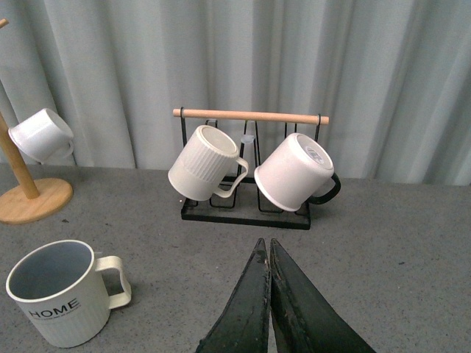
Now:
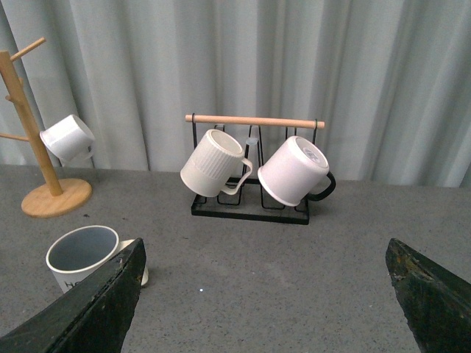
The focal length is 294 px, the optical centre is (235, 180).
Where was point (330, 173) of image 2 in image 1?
[334, 175]
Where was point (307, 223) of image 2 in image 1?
[308, 228]
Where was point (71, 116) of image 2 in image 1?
[44, 110]
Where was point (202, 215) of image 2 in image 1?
[193, 220]
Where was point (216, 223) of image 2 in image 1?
[209, 228]
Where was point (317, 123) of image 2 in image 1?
[320, 118]
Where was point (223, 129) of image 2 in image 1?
[215, 124]
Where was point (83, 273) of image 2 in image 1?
[51, 301]
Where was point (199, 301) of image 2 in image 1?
[188, 323]
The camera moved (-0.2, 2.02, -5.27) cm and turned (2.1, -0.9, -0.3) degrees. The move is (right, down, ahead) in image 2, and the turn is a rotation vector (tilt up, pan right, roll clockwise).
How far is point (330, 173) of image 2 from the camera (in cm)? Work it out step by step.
Match in image 1: (334, 175)
Lens distortion: small
With the camera's turn undone = (334, 175) rotated by (-2.1, 0.9, 0.3) degrees = (339, 186)
Parallax in y = 186 - 173 = 13 px
Pixels from centre = 186 - 180 = 6 px
Depth = (focal length * move down - pixels from centre * move ahead) / parallax = (294 * 2.02 - 6 * (-5.27)) / 13 = (593.88 - (-31.62)) / 13 = 625.5 / 13 = 48.1 cm
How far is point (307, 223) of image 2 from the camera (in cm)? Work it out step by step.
Match in image 1: (308, 228)
Lens distortion: small
With the camera's turn undone = (308, 228) rotated by (-2.1, 0.9, 0.3) degrees = (313, 240)
Parallax in y = 240 - 223 = 17 px
Pixels from centre = 240 - 180 = 60 px
Depth = (focal length * move down - pixels from centre * move ahead) / parallax = (294 * 2.02 - 60 * (-5.27)) / 17 = (593.88 - (-316.2)) / 17 = 910.08 / 17 = 53.5 cm
